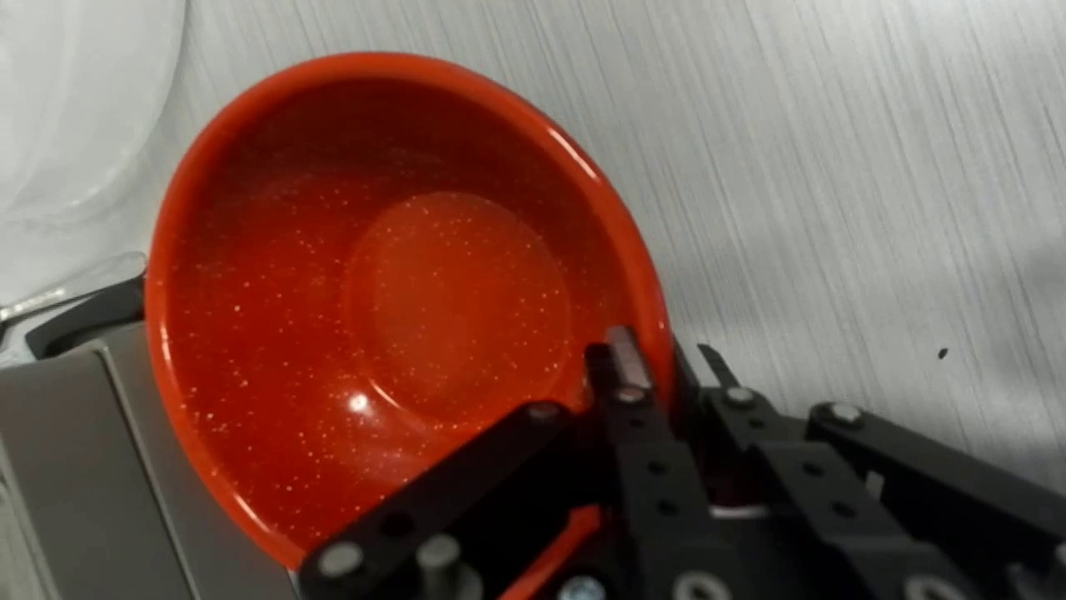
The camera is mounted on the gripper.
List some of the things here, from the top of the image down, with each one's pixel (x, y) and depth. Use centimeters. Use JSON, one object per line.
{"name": "clear plastic lid", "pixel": [84, 84], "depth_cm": 29.7}
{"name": "black plastic part", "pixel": [120, 304], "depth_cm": 28.7}

